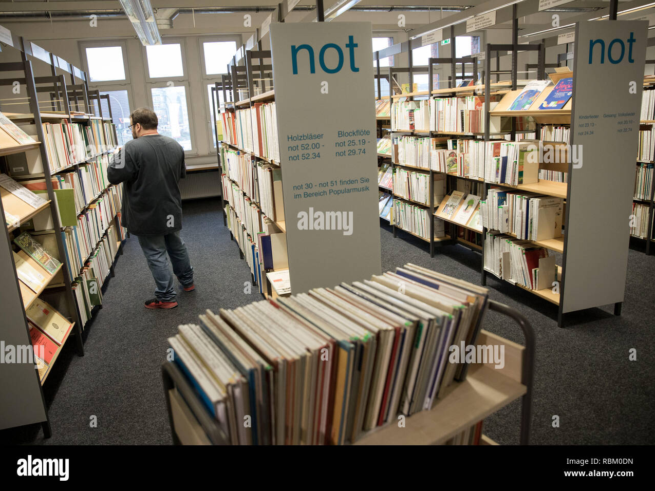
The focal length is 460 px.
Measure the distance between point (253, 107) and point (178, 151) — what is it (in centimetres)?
88

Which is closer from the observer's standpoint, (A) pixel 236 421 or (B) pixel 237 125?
(A) pixel 236 421

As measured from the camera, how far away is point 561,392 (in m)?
2.61

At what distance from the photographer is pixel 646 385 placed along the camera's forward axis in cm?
263

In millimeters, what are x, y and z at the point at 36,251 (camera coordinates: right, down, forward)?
(-1916, 42, 3025)

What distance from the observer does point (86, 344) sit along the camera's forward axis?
3528 mm

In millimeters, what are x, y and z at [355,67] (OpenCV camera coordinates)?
(157, -1014, 2618)

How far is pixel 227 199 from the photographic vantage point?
21.2 ft

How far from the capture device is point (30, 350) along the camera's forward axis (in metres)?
2.36

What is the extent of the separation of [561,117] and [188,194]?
6908 millimetres

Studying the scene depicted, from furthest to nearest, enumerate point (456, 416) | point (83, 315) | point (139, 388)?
point (83, 315) → point (139, 388) → point (456, 416)

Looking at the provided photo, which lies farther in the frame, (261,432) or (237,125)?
(237,125)

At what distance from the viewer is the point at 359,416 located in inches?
46.7

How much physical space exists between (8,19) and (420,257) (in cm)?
728

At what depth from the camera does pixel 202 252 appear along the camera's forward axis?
18.9 ft

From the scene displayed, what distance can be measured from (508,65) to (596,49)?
822cm

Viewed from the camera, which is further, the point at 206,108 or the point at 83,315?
the point at 206,108

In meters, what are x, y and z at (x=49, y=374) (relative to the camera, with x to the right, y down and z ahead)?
(-1.90, 0.88, 3.14)

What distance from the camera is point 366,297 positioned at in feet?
4.39

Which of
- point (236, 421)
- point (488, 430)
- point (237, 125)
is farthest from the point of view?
point (237, 125)

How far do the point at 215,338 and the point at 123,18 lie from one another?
8273 mm

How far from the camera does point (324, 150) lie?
2.66m

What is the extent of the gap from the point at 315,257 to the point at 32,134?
2098 millimetres
